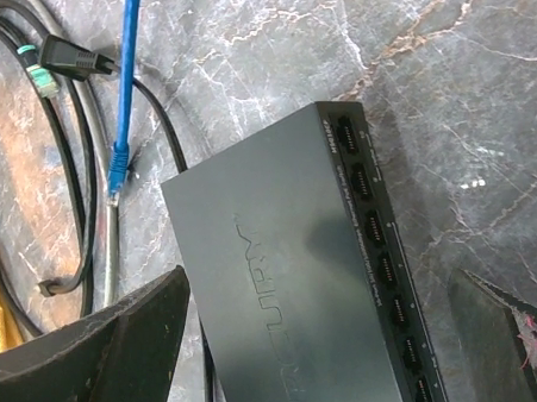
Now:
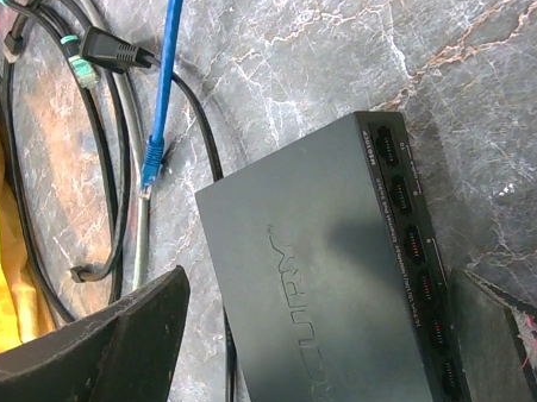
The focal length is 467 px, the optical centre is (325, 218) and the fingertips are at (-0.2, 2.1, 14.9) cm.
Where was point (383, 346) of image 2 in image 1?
[348, 327]
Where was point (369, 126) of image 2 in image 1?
[330, 116]
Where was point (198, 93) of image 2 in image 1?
[161, 96]
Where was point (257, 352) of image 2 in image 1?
[228, 339]
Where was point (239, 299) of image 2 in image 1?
[209, 288]
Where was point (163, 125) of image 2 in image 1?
[127, 129]
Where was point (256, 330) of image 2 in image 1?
[226, 317]
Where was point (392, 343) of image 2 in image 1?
[355, 323]
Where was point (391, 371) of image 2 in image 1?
[355, 350]
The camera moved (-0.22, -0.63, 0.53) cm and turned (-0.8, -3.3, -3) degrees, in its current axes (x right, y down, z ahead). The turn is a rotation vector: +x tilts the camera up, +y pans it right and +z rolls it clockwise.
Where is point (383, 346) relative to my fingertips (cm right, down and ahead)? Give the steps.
Same point in image 1: (348, 327)
Lens distortion: small
Without the rotation = (348, 327) rotated by (0.8, 3.3, 3) degrees = (369, 322)
Shift in y = 322 − 346 = -24 px
Pixels from centre = 322 − 218 = 104 px
Depth = (focal length × move down − pixels from centre × move ahead) ÷ shift = (467 × (-0.63) − 104 × 0.53) ÷ (-24) = (-294.21 − 55.12) ÷ (-24) = -349.33 ÷ (-24) = 14.6 cm
Right of the camera = (x − centre x) × depth ÷ focal length = (383 − 325) × 14.6 ÷ 467 = 1.8 cm
Down from the camera = (y − centre y) × depth ÷ focal length = (346 − 218) × 14.6 ÷ 467 = 4.0 cm
From the fingertips = (right, down, depth) − fingertips = (1.8, 4.0, 14.6) − (-0.2, 2.1, 14.9) = (2.0, 1.9, -0.3) cm
Between the fingers? maybe
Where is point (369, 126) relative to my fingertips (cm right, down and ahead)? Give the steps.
Same point in image 1: (330, 116)
Lens distortion: small
Without the rotation = (330, 116) rotated by (0.8, 3.3, 3) degrees = (363, 110)
Shift in y = 110 − 126 = -16 px
Pixels from centre = 110 − 218 = -108 px
Depth = (focal length × move down − pixels from centre × move ahead) ÷ shift = (467 × (-0.63) − (-108) × 0.53) ÷ (-16) = (-294.21 − (-57.24)) ÷ (-16) = -236.97 ÷ (-16) = 14.8 cm
Right of the camera = (x − centre x) × depth ÷ focal length = (369 − 325) × 14.8 ÷ 467 = 1.4 cm
Down from the camera = (y − centre y) × depth ÷ focal length = (126 − 218) × 14.8 ÷ 467 = -2.9 cm
From the fingertips = (right, down, depth) − fingertips = (1.4, -2.9, 14.8) − (-0.2, 2.1, 14.9) = (1.6, -5.0, -0.1) cm
Between the fingers? no
